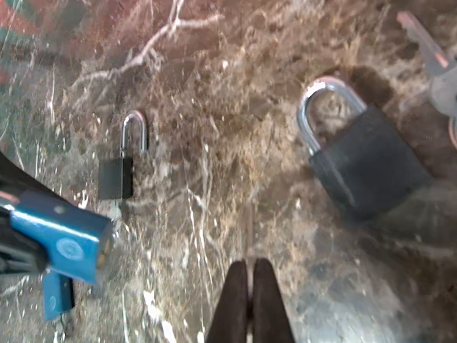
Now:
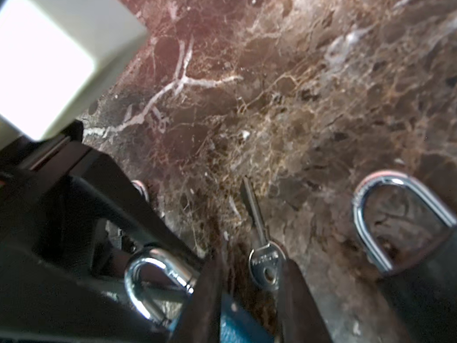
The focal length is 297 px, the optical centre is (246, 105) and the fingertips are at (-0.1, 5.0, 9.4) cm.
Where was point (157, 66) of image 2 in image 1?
[154, 12]
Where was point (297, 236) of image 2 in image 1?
[260, 141]
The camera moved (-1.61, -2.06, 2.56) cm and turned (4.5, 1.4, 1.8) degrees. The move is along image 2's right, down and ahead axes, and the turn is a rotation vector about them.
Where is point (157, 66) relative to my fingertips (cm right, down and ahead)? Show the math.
Match in image 1: (154, 12)
Lens distortion: small, but non-square pixels can throw off triangulation
Depth: about 19.5 cm
Right of the camera: about -5.8 cm
Down from the camera: about -2.4 cm
From the fingertips = (right, down, depth) - fingertips = (-5.8, -2.4, 19.5) - (-0.1, 5.0, 9.4) = (-5.7, -7.4, 10.1) cm
Is that point where the fingertips would close? no
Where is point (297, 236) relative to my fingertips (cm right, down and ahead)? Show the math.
Match in image 1: (260, 141)
Lens distortion: small, but non-square pixels can throw off triangulation
Depth: about 11.6 cm
Right of the camera: about 2.0 cm
Down from the camera: about 4.8 cm
From the fingertips = (right, down, depth) - fingertips = (2.0, 4.8, 11.6) - (-0.1, 5.0, 9.4) = (2.1, -0.2, 2.2) cm
Is that point where the fingertips would close? no
